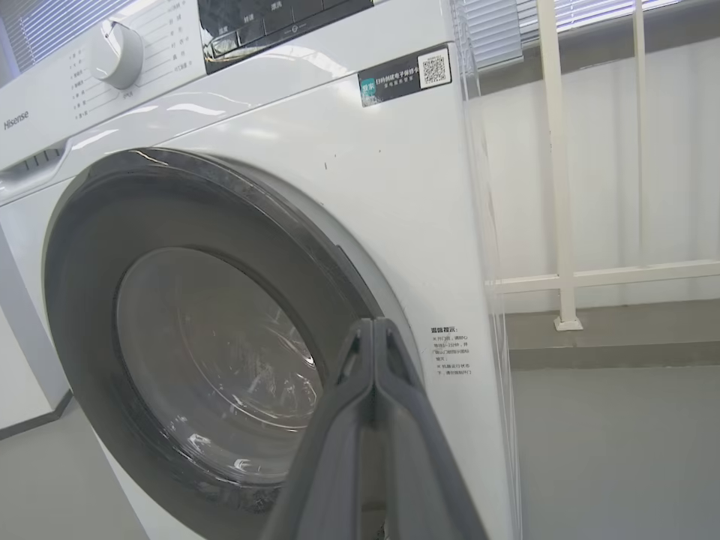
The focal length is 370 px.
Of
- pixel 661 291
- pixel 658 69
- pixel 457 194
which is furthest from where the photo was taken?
pixel 661 291

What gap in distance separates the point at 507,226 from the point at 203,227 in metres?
0.944

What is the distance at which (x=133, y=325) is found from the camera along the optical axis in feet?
1.402

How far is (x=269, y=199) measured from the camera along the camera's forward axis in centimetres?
25.9

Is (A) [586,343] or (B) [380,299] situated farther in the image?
(A) [586,343]

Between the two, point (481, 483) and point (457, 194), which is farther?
point (481, 483)

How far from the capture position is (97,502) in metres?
0.872

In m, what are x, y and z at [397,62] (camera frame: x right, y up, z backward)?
(0.025, 0.138, -0.242)

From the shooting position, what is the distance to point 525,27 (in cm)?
86.7

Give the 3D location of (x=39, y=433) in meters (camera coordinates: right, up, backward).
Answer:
(-1.150, -0.585, -1.268)

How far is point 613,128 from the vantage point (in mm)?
903

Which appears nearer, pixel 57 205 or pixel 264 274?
pixel 264 274

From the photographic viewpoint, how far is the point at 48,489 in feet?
3.138

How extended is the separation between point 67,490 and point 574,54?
1.716m

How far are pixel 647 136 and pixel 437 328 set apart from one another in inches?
37.76

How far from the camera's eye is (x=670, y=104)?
850mm

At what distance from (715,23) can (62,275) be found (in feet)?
4.292

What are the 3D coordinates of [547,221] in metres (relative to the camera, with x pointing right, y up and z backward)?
(0.522, 0.134, -1.018)

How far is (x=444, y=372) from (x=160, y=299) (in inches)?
12.64

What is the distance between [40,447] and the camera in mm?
1179

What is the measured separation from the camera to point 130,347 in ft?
1.434

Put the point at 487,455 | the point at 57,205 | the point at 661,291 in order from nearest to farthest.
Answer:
the point at 487,455, the point at 57,205, the point at 661,291

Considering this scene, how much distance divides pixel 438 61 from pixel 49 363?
5.991ft
